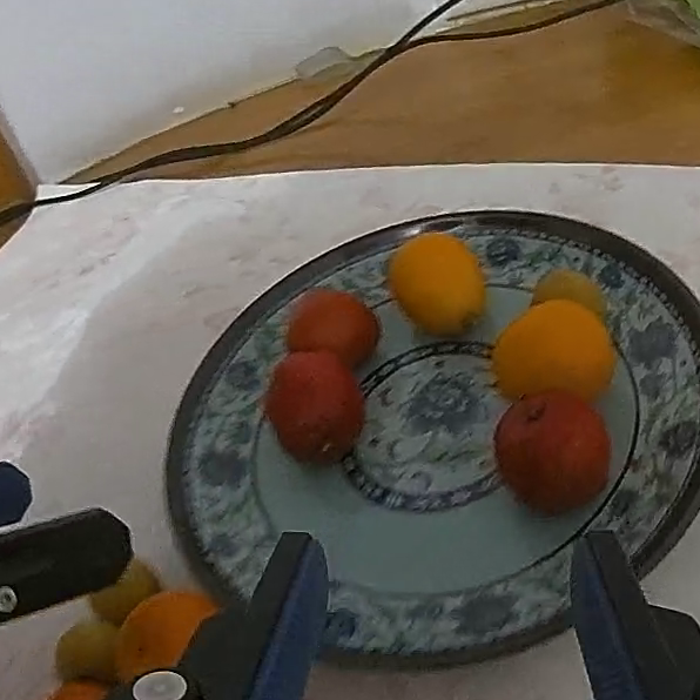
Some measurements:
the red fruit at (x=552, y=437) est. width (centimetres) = 3
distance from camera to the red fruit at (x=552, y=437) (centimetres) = 18
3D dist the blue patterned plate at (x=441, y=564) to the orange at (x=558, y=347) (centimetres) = 7
